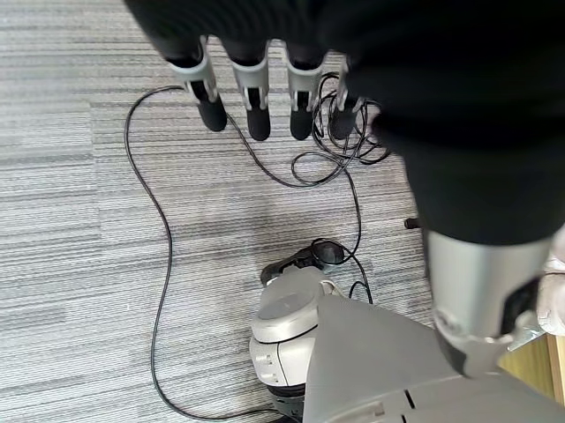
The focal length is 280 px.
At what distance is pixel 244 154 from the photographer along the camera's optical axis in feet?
2.245

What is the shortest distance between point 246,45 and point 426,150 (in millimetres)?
102

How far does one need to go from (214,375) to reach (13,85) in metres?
0.780

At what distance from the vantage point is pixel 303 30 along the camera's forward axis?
0.216 ft

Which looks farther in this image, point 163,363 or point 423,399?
point 163,363

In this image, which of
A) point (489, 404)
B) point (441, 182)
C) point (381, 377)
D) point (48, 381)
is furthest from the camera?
point (48, 381)

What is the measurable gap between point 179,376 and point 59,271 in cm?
34.4

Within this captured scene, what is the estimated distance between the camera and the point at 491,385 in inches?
5.38

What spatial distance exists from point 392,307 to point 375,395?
61.5 centimetres

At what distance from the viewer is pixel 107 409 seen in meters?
0.577

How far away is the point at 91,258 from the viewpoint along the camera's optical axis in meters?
0.606

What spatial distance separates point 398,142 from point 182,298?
0.650 meters

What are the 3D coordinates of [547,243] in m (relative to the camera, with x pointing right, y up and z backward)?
(0.060, -0.004, -0.063)

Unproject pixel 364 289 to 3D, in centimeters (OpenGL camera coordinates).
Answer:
(19.7, -16.1, -70.9)

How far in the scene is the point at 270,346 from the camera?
30.8 cm

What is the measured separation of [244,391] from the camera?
63.1 centimetres

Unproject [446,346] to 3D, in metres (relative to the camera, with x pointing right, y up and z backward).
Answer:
(0.050, -0.038, -0.088)

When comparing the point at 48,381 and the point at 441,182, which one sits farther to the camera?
the point at 48,381

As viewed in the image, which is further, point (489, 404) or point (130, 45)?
point (130, 45)

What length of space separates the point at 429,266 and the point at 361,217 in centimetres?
66.5

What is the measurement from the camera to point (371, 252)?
0.725 metres

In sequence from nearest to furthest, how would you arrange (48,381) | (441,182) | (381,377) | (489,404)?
(441,182) < (489,404) < (381,377) < (48,381)

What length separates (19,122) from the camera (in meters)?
0.598
